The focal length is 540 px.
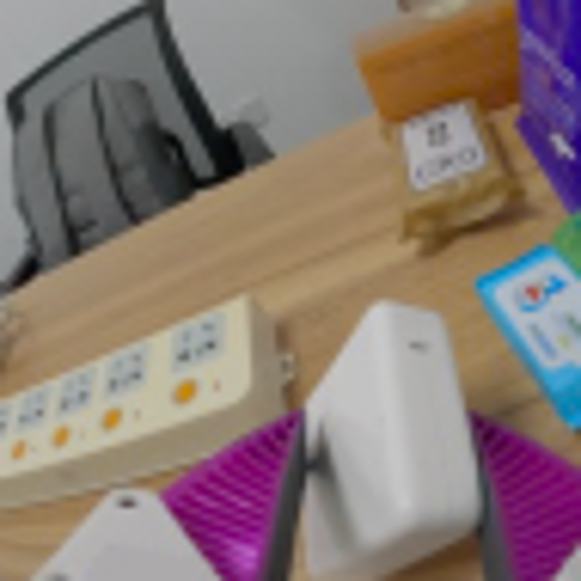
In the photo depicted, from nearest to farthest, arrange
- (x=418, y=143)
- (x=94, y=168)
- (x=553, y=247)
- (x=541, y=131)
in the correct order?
(x=553, y=247)
(x=541, y=131)
(x=418, y=143)
(x=94, y=168)

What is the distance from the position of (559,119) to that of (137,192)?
759mm

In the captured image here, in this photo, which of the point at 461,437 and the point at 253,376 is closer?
the point at 461,437

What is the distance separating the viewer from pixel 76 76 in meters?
0.931

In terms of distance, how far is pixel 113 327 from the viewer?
394mm

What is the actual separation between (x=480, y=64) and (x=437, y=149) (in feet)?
0.281

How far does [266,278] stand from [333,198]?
0.077 m

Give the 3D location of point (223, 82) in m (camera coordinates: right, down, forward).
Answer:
(-0.210, -0.590, 1.464)

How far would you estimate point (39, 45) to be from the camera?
1324mm

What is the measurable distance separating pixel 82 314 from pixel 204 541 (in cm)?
37.2

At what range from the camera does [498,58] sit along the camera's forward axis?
319mm

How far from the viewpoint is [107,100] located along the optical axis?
33.60 inches

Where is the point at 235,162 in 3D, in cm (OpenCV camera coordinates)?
(-10.9, -24.1, 100.2)

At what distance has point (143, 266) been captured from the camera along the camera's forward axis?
434mm

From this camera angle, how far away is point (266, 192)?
1.379ft

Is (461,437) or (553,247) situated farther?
(553,247)

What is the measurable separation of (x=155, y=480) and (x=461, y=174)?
0.767 ft

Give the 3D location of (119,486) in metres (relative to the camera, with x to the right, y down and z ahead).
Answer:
(-0.100, 0.112, 0.278)

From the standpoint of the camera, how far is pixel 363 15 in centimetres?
136.1

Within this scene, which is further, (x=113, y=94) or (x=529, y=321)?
(x=113, y=94)

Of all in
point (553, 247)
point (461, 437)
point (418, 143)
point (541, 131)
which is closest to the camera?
point (461, 437)

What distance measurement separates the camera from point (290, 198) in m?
0.399

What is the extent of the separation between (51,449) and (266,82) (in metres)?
1.382
